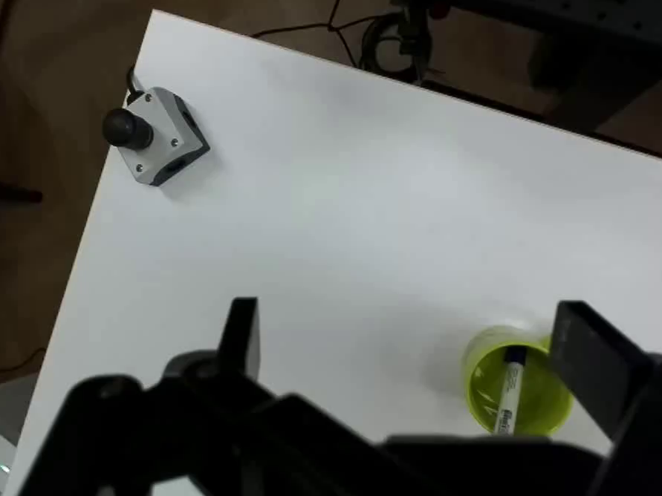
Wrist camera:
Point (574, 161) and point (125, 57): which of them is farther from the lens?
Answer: Point (125, 57)
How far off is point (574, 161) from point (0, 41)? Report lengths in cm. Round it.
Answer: 169 cm
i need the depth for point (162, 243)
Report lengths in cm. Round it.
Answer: 63 cm
